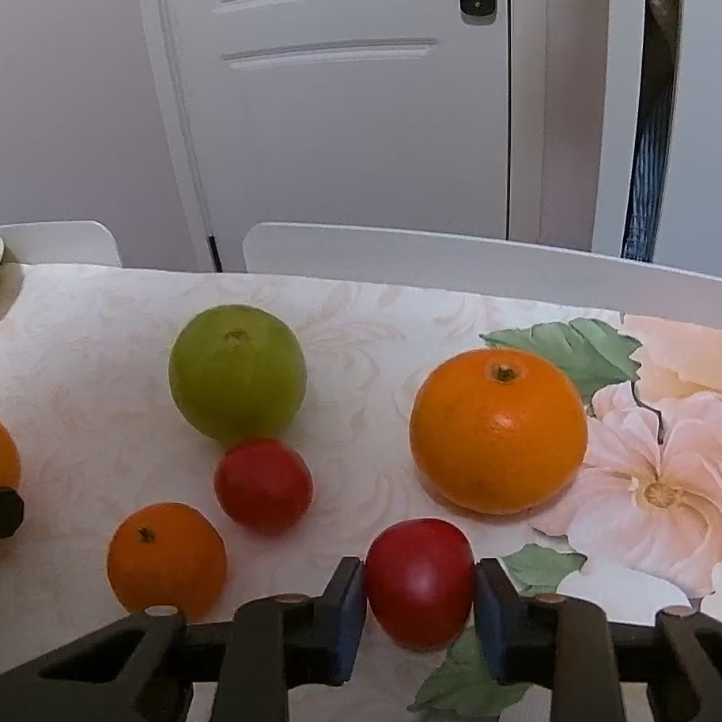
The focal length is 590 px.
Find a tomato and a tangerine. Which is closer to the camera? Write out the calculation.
Tomato: pixel (417, 568), depth ≈ 13.0 cm
Tangerine: pixel (497, 419), depth ≈ 17.3 cm
Compare the depths: 13.0 < 17.3
Closer to the camera: tomato
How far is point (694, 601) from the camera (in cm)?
16.3
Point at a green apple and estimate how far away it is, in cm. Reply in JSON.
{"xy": [238, 365], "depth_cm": 19.5}
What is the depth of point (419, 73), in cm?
97.5
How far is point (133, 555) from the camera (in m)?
0.155
